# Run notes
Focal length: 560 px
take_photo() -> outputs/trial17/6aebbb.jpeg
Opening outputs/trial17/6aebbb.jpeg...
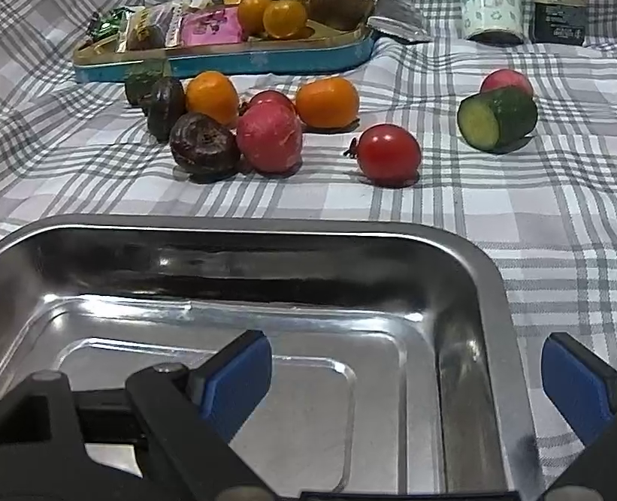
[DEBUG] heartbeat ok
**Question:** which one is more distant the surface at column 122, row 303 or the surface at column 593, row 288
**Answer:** Of the surface at column 122, row 303 and the surface at column 593, row 288, the more distant from the viewpoint is the surface at column 122, row 303.

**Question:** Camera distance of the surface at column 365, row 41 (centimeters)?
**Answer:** The distance from the camera to the surface at column 365, row 41 is 47.2 centimeters.

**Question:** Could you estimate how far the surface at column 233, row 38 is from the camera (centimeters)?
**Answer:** The surface at column 233, row 38 appears at a camera distance of 49.6 centimeters.

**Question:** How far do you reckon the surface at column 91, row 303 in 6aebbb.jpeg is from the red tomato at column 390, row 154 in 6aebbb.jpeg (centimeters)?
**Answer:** The actual distance between the surface at column 91, row 303 in 6aebbb.jpeg and the red tomato at column 390, row 154 in 6aebbb.jpeg is close to 18.0 centimeters.

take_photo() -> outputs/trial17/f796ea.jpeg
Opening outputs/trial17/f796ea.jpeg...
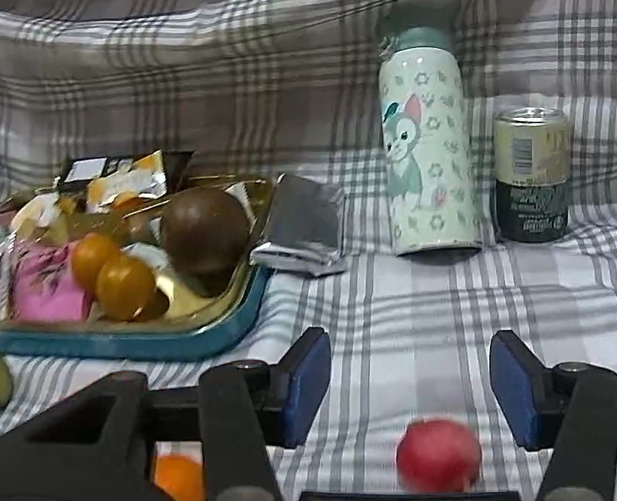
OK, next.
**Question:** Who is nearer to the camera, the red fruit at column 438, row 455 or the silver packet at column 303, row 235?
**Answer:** From the camera's viewpoint, the closer of the red fruit at column 438, row 455 and the silver packet at column 303, row 235 is the red fruit.

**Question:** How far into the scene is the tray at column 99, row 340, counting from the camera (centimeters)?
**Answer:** The tray at column 99, row 340 lies at roughly 34.5 centimeters from the camera.

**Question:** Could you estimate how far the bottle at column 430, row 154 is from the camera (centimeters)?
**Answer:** The distance from the camera to the bottle at column 430, row 154 is 38.5 centimeters.

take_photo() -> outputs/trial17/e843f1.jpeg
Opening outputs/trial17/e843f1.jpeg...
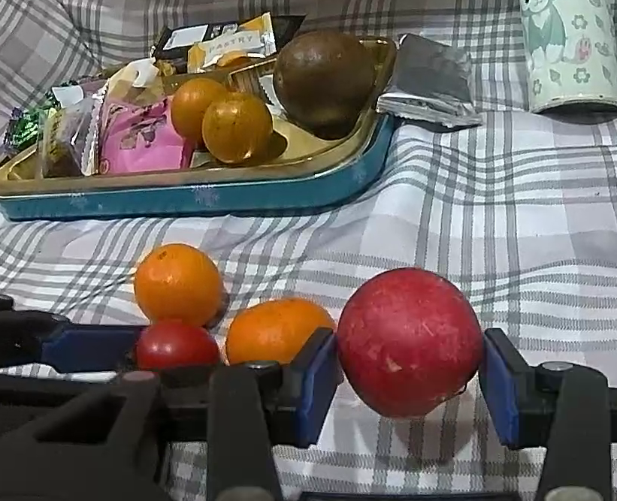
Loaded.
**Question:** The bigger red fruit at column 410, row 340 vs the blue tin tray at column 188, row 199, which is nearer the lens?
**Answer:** Of the bigger red fruit at column 410, row 340 and the blue tin tray at column 188, row 199, the camera is closer to the bigger red fruit.

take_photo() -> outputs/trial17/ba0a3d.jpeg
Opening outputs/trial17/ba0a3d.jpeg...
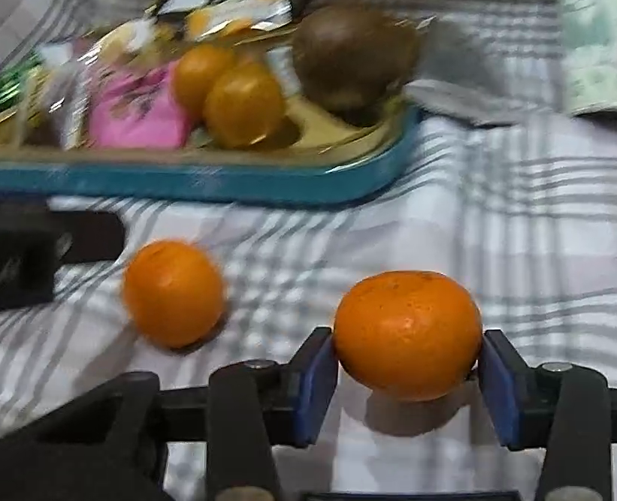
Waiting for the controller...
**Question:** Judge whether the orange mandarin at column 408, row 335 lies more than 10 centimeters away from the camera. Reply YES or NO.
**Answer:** YES

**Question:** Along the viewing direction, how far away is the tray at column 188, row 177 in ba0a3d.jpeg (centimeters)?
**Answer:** By my estimate, the tray at column 188, row 177 in ba0a3d.jpeg is 27.6 centimeters from the camera.

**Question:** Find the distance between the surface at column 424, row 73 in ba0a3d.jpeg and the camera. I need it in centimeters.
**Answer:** The distance from the camera to the surface at column 424, row 73 in ba0a3d.jpeg comes out to 29.7 centimeters.

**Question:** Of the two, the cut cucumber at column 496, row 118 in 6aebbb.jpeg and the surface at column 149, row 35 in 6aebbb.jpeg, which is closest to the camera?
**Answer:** Comparing how far the cut cucumber at column 496, row 118 in 6aebbb.jpeg and the surface at column 149, row 35 in 6aebbb.jpeg are from the camera, the nearer is the cut cucumber at column 496, row 118 in 6aebbb.jpeg.

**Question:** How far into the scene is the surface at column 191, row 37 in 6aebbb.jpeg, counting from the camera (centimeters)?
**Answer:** Relative to the camera, the surface at column 191, row 37 in 6aebbb.jpeg sits at a depth of 49.8 centimeters.

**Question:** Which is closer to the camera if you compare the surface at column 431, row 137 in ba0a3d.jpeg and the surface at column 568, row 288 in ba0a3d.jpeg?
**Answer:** For the surface at column 431, row 137 in ba0a3d.jpeg versus the surface at column 568, row 288 in ba0a3d.jpeg, closer to the camera is the surface at column 568, row 288 in ba0a3d.jpeg.

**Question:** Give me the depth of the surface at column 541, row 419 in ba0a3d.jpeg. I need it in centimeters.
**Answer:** The depth at the surface at column 541, row 419 in ba0a3d.jpeg is 9.2 centimeters.

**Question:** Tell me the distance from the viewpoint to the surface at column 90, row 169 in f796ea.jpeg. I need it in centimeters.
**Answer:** The depth at the surface at column 90, row 169 in f796ea.jpeg is 51.5 centimeters.

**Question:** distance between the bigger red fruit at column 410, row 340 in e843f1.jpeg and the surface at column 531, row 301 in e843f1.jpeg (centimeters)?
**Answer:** The distance from the bigger red fruit at column 410, row 340 in e843f1.jpeg to the surface at column 531, row 301 in e843f1.jpeg is 11.2 centimeters.

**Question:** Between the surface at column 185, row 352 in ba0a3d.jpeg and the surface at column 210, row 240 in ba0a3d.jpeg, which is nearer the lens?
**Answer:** Of the surface at column 210, row 240 in ba0a3d.jpeg and the surface at column 185, row 352 in ba0a3d.jpeg, the camera is closer to the surface at column 185, row 352 in ba0a3d.jpeg.

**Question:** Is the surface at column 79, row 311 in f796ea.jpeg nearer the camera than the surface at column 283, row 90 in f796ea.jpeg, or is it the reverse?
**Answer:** Weighing the surface at column 79, row 311 in f796ea.jpeg against the surface at column 283, row 90 in f796ea.jpeg for camera distance, the nearer is the surface at column 79, row 311 in f796ea.jpeg.

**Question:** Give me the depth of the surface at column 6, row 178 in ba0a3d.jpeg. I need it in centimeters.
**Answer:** From where the picture was taken, the surface at column 6, row 178 in ba0a3d.jpeg is about 31.6 centimeters away.

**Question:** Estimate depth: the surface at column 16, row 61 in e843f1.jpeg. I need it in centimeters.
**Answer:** The distance from the camera to the surface at column 16, row 61 in e843f1.jpeg is 46.3 centimeters.

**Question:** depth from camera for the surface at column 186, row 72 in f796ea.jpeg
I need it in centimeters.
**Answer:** The surface at column 186, row 72 in f796ea.jpeg has a depth from the camera of 46.7 centimeters.

